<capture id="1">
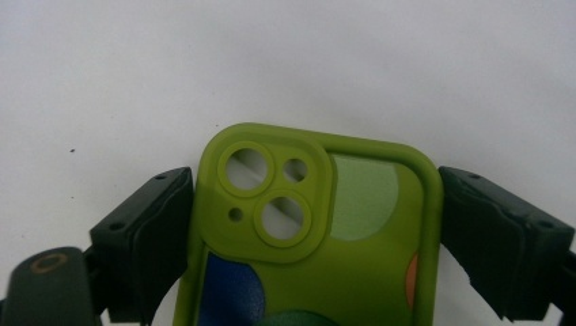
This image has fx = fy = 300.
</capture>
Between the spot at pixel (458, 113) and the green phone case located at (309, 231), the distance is 2.7 inches.
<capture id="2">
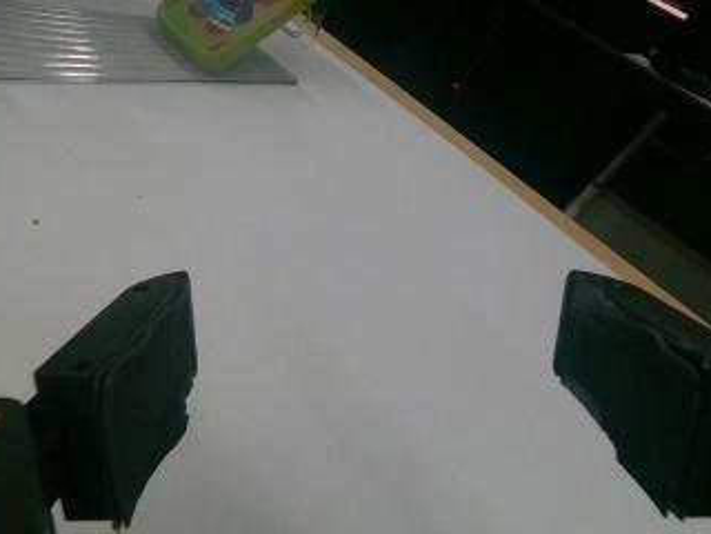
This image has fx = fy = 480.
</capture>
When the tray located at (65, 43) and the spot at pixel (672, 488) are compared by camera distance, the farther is the tray located at (65, 43).
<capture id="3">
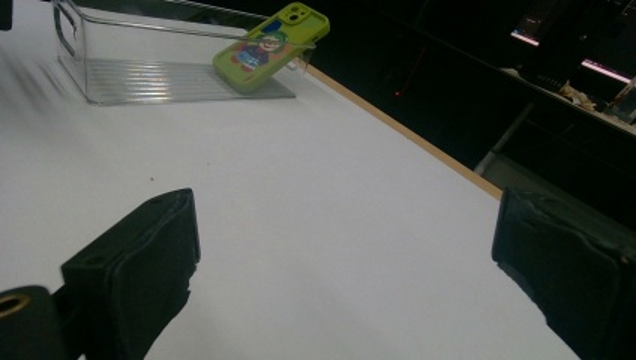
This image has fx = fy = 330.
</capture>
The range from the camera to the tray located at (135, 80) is 11.9 inches.
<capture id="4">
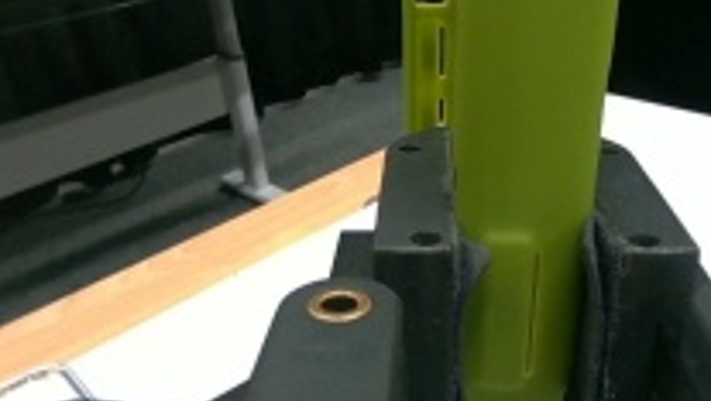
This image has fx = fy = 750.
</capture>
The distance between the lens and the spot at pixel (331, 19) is 101.9 inches.
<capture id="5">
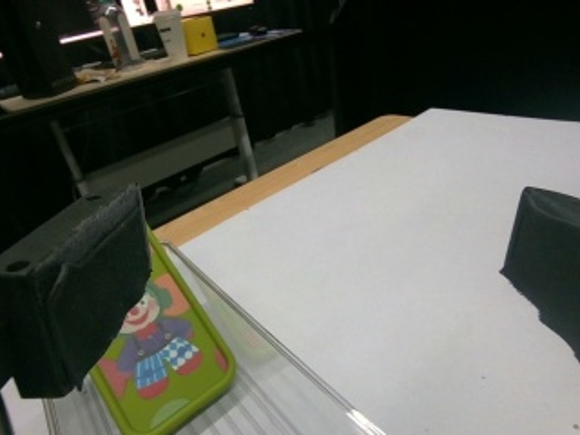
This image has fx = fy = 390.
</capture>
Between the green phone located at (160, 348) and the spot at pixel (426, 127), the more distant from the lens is the spot at pixel (426, 127).
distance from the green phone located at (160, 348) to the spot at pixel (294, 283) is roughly 5.0 inches
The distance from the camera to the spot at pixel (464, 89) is 42.8 inches.
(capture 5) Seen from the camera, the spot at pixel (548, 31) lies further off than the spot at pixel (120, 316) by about 29.1 inches.
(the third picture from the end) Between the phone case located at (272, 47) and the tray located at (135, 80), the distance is 5.8 inches.
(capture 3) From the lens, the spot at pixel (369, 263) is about 9.7 inches away.
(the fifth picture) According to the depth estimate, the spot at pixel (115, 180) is 65.9 inches from the camera.
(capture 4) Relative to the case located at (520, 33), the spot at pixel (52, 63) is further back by 66.7 inches.
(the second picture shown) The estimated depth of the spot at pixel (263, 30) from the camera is 13.4 inches.
